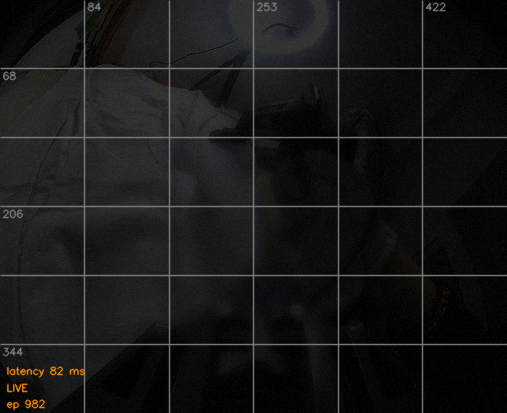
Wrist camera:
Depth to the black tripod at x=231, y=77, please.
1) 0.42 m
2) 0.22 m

1)

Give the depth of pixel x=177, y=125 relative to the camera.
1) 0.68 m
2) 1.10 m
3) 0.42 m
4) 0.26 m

4)

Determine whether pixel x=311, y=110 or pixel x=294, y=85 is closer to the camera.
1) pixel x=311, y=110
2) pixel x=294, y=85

1)

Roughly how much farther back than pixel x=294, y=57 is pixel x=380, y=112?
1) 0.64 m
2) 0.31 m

2)

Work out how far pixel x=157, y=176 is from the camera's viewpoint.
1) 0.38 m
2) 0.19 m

2)

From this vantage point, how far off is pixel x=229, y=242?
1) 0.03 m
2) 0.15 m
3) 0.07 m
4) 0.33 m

2)

